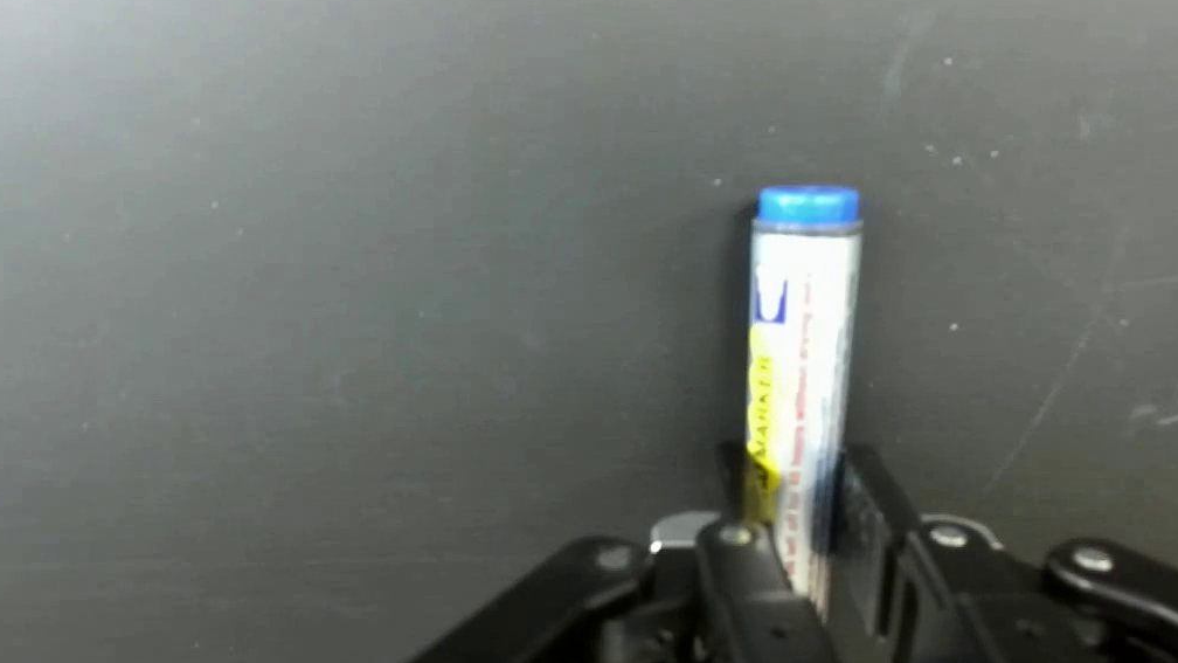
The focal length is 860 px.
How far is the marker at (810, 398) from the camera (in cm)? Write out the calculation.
Actual size ≈ 1.9 cm
Opposite edges: (747, 396), (847, 400)
Size in the image = sqrt((847 - 747)^2 + (400 - 396)^2) = 100 px
Distance from the camera = focal length * actual size / size in the image = 860 * 1.9 / 100 = 16.3 cm
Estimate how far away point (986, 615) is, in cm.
10.1
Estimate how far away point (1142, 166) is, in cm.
16.5
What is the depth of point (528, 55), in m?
0.153
